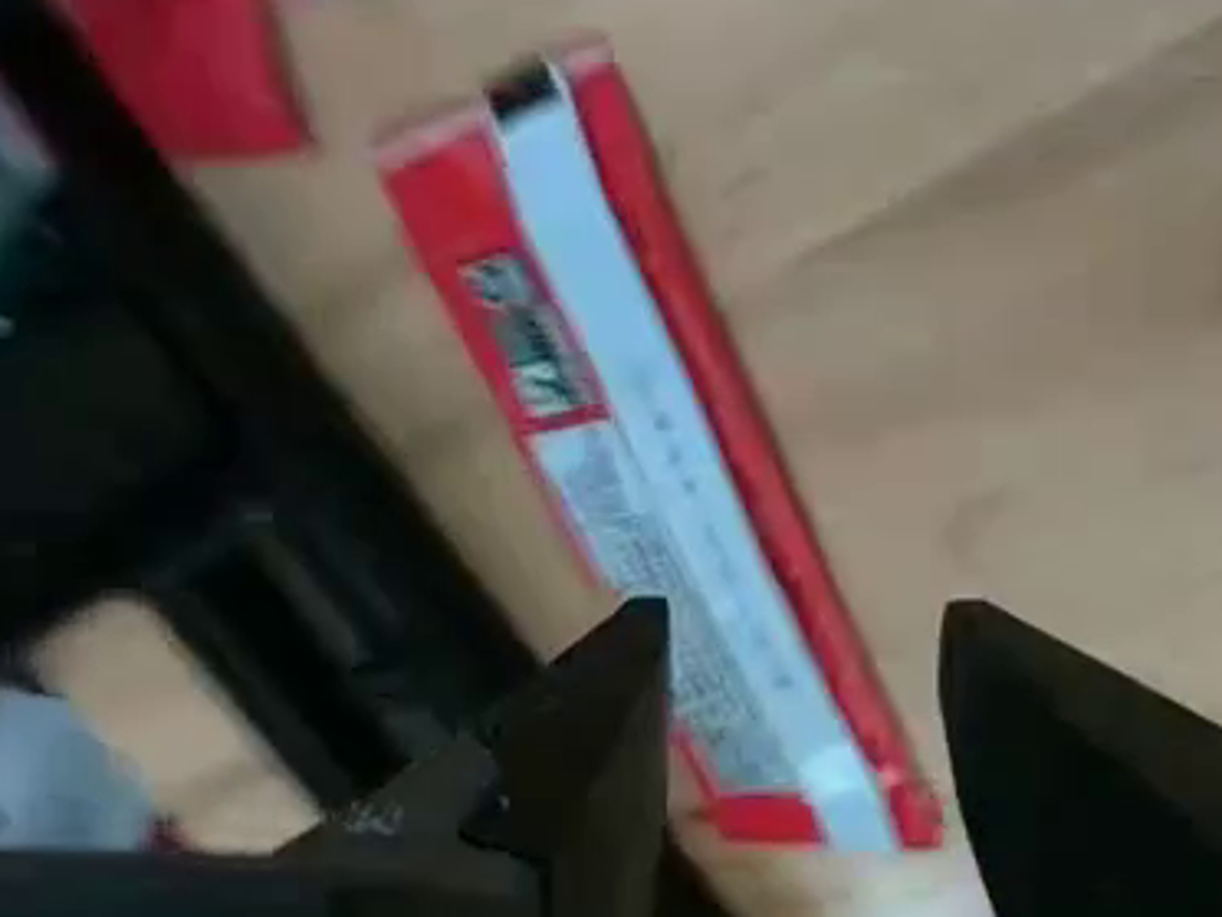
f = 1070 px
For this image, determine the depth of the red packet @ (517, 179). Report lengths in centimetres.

16 centimetres

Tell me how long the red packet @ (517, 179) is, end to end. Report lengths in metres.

0.14 metres

